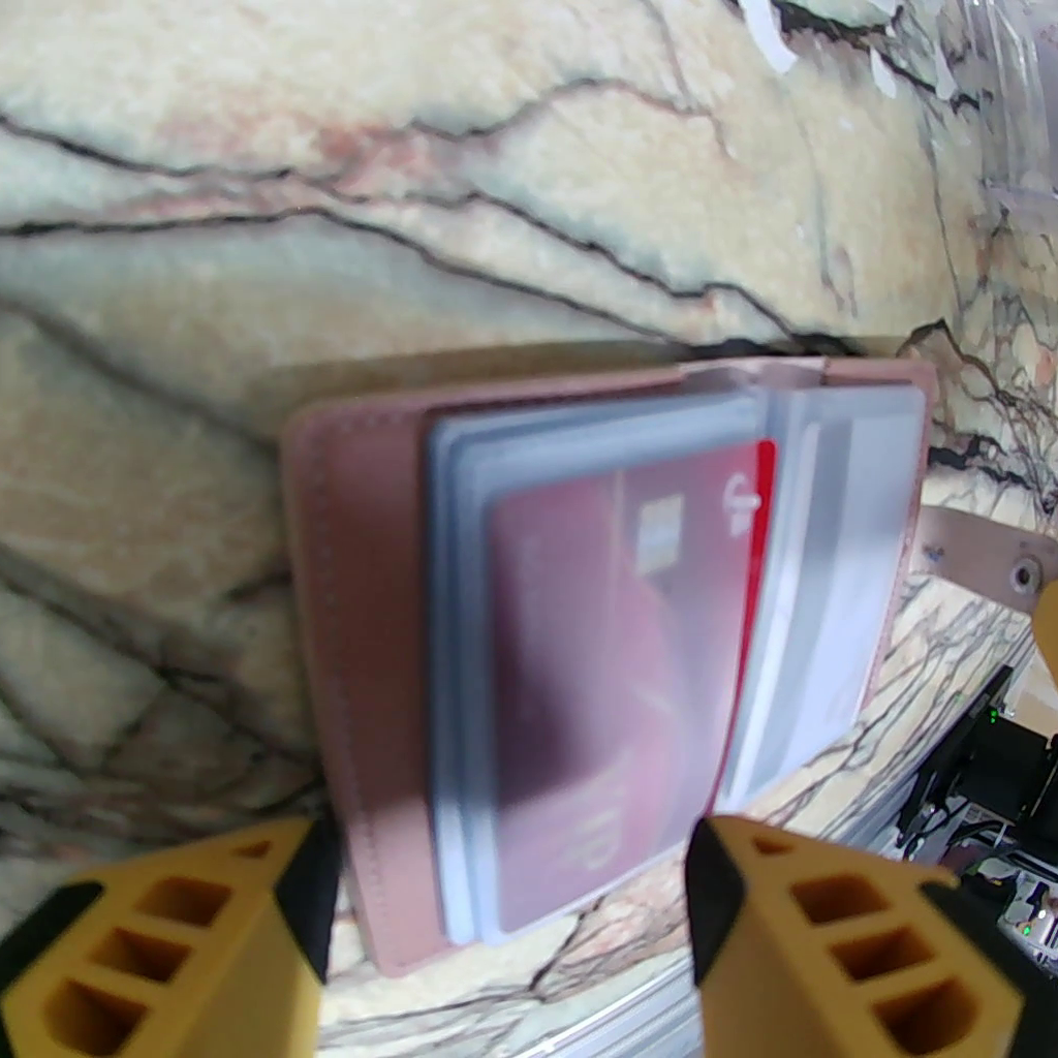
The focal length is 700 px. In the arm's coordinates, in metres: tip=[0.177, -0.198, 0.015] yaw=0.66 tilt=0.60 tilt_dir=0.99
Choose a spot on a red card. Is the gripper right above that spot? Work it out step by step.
Red card: pixel (625, 662)
Where the gripper would land: (470, 822)
Gap right in the picture ≈ 0.025 m
Gap up in the picture ≈ 0.020 m
Picture right, in the arm's axes = (cos(yaw), sin(yaw)) = (cos(0.66), sin(0.66)) = (0.790, 0.613)
Picture up, in the arm's axes = (-sin(yaw), cos(yaw)) = (-0.613, 0.790)
Move = gap right × picture right + gap up × picture up = 0.025 × (0.790, 0.613) + 0.020 × (-0.613, 0.790) = (0.007, 0.031) m
Goal = tip + move = (0.177, -0.198) + (0.007, 0.031) = (0.184, -0.167) m
Distance to move = √(0.007² + 0.031²) = 0.032 m
Lined up (within 0.02 m)? 0.032 ≥ 0.02, so no
